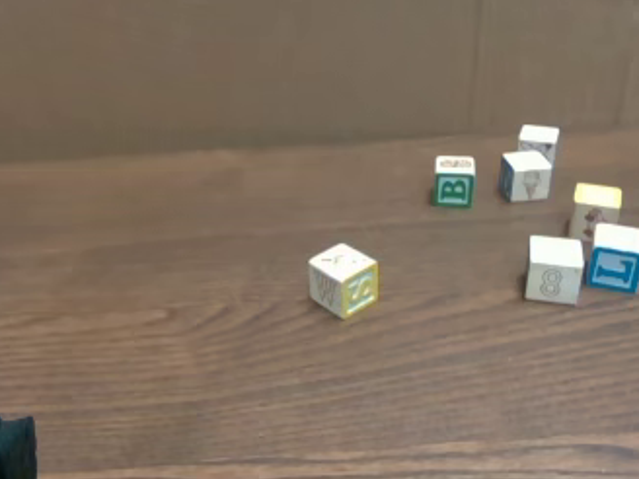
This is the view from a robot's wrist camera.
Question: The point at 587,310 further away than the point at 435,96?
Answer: nope

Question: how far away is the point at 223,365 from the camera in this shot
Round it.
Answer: roughly 36cm

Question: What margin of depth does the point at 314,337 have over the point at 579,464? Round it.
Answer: roughly 9cm

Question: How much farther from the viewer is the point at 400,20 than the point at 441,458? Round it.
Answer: roughly 27cm

